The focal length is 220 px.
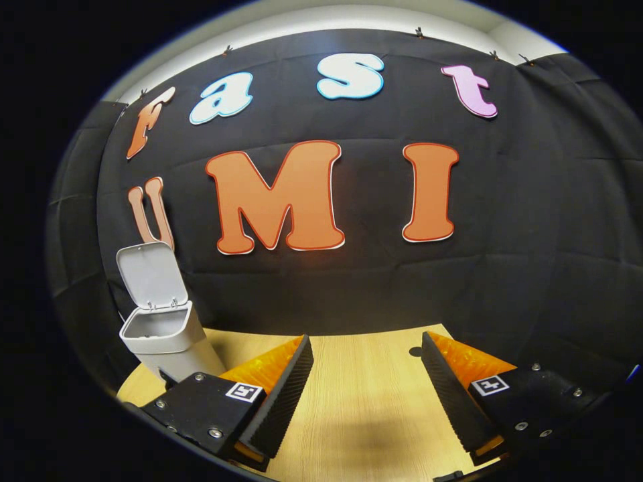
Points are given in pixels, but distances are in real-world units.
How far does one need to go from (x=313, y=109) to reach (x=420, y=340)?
0.825 meters

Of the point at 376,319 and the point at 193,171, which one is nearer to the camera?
the point at 193,171

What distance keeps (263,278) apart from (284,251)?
111mm

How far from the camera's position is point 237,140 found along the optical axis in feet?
1.601

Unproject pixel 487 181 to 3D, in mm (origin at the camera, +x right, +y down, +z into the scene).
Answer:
(511, -225, 500)

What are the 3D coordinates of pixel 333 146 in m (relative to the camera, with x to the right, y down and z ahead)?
(0.023, -0.267, 0.491)

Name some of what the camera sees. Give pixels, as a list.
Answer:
- open-lidded bin (159, 331)

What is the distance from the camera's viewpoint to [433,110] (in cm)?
45.7

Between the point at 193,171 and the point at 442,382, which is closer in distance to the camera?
the point at 442,382

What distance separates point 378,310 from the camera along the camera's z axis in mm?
608

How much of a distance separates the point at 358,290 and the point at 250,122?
61.7cm

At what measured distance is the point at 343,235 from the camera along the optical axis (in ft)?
1.800

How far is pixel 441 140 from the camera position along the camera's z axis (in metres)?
0.480

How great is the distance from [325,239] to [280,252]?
0.406ft

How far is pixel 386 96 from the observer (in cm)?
45.5

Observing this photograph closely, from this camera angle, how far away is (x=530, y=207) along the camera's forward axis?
49.2 centimetres

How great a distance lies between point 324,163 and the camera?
1.643 feet

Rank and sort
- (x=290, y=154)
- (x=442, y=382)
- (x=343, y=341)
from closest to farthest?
(x=442, y=382) < (x=290, y=154) < (x=343, y=341)
